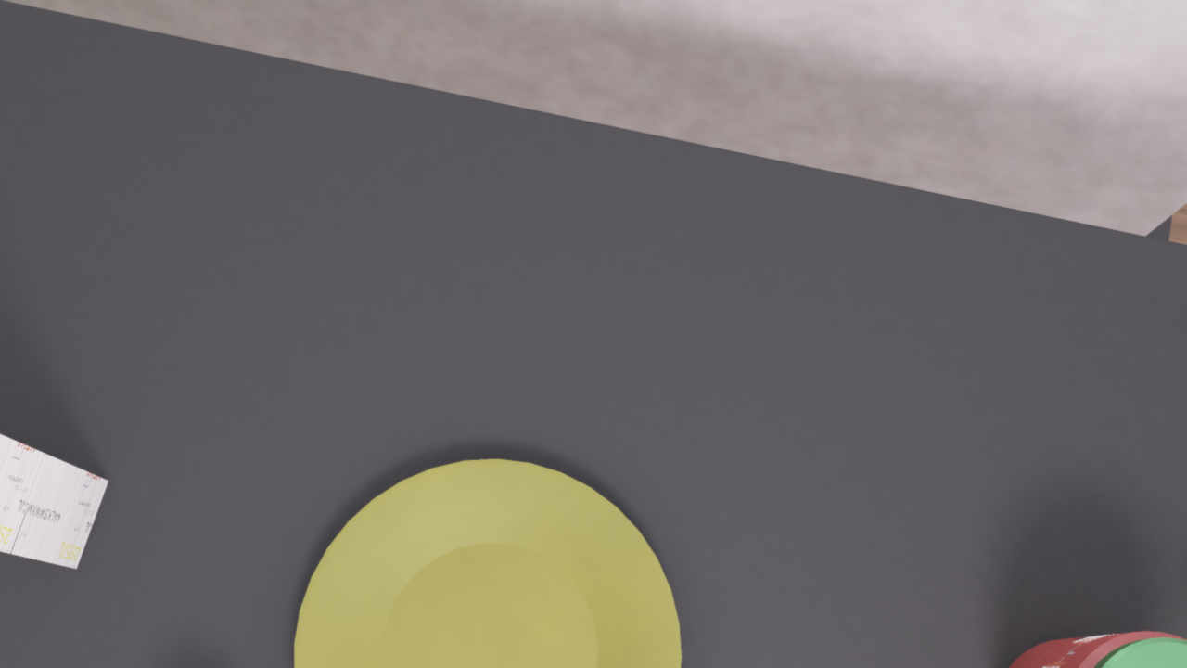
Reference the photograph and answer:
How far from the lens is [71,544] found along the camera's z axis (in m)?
0.75

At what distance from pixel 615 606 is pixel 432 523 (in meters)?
0.11

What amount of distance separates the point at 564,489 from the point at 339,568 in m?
0.13

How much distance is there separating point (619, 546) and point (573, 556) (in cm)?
2.6

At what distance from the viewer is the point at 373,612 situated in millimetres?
758

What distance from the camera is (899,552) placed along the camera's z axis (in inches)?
30.48

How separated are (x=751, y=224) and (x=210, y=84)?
0.33 m

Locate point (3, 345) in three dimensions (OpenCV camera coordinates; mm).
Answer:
(-331, 7, 799)

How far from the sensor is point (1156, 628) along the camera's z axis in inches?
30.14

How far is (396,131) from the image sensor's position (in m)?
0.83

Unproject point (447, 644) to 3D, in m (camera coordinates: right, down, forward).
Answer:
(-0.078, 0.165, 0.757)

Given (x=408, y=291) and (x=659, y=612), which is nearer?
(x=659, y=612)

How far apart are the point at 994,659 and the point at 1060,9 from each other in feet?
1.62

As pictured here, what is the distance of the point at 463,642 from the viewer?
2.484 ft

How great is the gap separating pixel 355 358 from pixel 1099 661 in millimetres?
416

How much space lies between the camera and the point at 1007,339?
0.80m

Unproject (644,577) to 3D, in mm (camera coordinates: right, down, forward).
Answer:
(27, 129, 754)

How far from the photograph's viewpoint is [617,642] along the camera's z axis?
0.75 metres

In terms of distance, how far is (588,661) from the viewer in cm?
75.5
